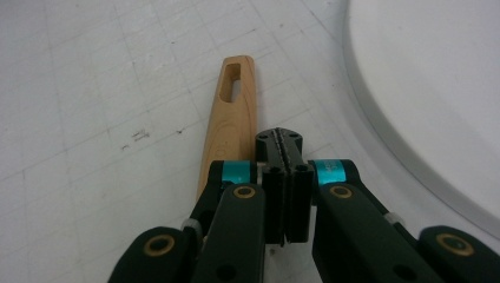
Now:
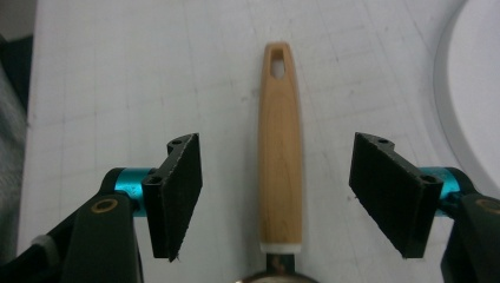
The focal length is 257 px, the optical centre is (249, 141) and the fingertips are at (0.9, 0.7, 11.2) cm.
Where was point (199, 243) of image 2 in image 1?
out of view
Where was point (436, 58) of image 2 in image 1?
[344, 44]
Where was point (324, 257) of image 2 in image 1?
out of view
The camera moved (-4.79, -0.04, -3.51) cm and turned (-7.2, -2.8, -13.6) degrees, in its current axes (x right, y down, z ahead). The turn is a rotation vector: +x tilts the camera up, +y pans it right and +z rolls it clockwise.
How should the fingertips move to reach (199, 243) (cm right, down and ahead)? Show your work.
In image 1: out of view, so can't triangulate
Depth by eye ≈ 14.0 cm
Right of the camera = (x − centre x) × depth ÷ focal length = (199 − 249) × 14.0 ÷ 257 = -2.7 cm
Down from the camera = (y − centre y) × depth ÷ focal length = (243 − 141) × 14.0 ÷ 257 = 5.6 cm
From the fingertips = (right, down, depth) − fingertips = (-2.7, 5.6, 14.0) − (0.9, 0.7, 11.2) = (-3.6, 4.9, 2.8) cm
Between the fingers? no
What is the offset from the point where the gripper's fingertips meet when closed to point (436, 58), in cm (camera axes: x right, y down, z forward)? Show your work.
In image 1: (344, 44)
Lens distortion: small
Corrected for the turn = (344, 44) rotated by (7.2, 2.8, 13.6) degrees = (390, 32)
Parallax in x = 390 − 436 = -46 px
Pixels from centre = 390 − 249 = 141 px
Depth = (focal length × move right − pixels from centre × move ahead) ÷ parallax = (257 × (-4.79) − 141 × (-3.51)) ÷ (-46) = (-1231.03 − (-494.91)) ÷ (-46) = -736.12 ÷ (-46) = 16.0 cm
Right of the camera ≈ 11.8 cm
Down from the camera ≈ -5.2 cm
From the fingertips = (right, down, depth) − fingertips = (11.8, -5.2, 16.0) − (0.9, 0.7, 11.2) = (10.9, -5.9, 4.8) cm
Between the fingers? no
